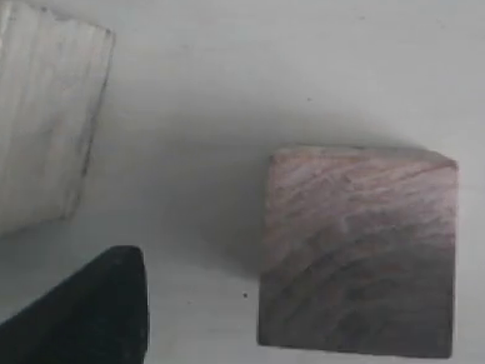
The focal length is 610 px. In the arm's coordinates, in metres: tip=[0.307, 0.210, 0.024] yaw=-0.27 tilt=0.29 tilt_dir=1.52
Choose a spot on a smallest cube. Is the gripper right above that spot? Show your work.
Smallest cube: at (359, 250)
Spot straight below the gripper: (343, 295)
Offset right in the image: about 0.004 m
Offset up in the image: about 0.009 m
Image right, in the arm's axes = (cos(yaw), sin(yaw)) = (cos(-0.27), sin(-0.27)) = (0.964, -0.267)
Image up, in the arm's axes = (-sin(yaw), cos(yaw)) = (0.267, 0.964)
Move = offset right * image right + offset up * image up = 0.004 * (0.964, -0.267) + 0.009 * (0.267, 0.964) = (0.006, 0.008) m
New position = tip + move = (0.307, 0.210) + (0.006, 0.008) = (0.313, 0.218) m
Distance to move = sqrt(0.006^2 + 0.008^2) = 0.010 m
Lined up (within 0.02 m)? 0.010 < 0.02, so yes
